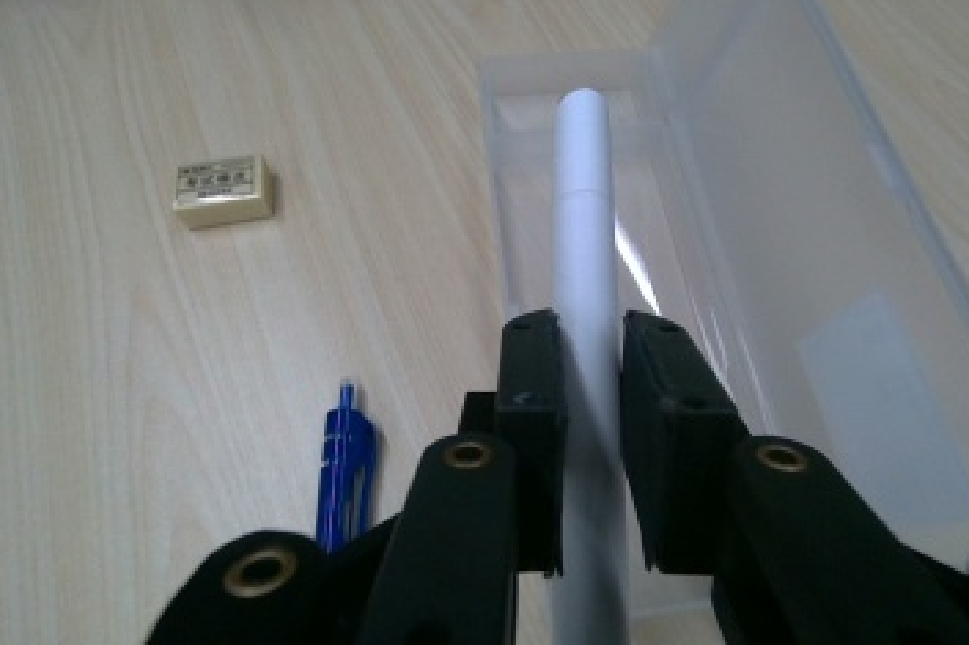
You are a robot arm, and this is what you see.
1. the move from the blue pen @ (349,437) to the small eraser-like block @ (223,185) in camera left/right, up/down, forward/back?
5.8 centimetres to the left / 8.6 centimetres up / 3.8 centimetres forward
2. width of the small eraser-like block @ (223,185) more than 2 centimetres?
yes
